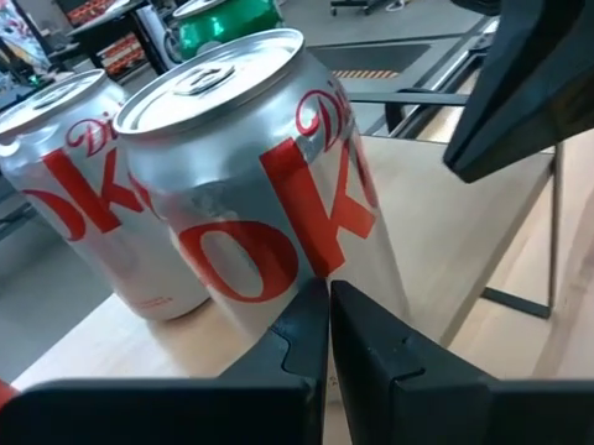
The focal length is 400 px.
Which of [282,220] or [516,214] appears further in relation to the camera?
[516,214]

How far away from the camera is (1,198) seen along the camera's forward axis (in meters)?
2.493

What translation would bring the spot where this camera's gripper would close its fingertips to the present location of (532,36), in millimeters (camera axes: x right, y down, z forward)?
(70, -83, 25)

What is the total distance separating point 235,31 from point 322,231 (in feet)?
0.532

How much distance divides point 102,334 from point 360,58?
3126mm

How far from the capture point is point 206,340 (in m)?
0.201

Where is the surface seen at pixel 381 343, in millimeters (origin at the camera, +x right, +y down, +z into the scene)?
(15, 21, 69)

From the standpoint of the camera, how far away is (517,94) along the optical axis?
5.29 inches

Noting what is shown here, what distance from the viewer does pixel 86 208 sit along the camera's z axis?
0.168 meters

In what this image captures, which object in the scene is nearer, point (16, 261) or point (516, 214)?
point (516, 214)

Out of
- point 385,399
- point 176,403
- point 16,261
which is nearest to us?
point 176,403

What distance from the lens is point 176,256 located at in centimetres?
19.9

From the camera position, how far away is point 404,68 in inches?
104.17

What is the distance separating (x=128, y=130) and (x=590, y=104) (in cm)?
14.4

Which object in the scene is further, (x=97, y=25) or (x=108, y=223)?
(x=97, y=25)

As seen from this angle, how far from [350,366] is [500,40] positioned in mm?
128

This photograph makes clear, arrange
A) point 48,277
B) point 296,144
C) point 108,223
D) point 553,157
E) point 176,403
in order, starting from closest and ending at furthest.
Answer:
1. point 176,403
2. point 296,144
3. point 108,223
4. point 553,157
5. point 48,277

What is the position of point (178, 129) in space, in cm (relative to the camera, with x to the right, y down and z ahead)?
(-2.8, -2.2, 9.5)

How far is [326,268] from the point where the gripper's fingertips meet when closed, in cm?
0.7

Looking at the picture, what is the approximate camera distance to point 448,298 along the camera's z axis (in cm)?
17.1

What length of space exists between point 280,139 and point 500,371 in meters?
0.270

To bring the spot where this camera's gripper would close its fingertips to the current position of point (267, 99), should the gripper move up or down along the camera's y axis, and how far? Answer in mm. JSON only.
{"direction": "up", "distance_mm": 49}

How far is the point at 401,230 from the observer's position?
211 millimetres

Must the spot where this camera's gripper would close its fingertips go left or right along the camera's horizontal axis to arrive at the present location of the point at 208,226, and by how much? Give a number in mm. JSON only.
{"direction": "left", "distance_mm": 31}

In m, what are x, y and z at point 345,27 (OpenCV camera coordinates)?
(0.444, -1.778, 3.664)

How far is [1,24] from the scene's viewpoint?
126.08 inches

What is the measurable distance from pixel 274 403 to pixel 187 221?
76 mm
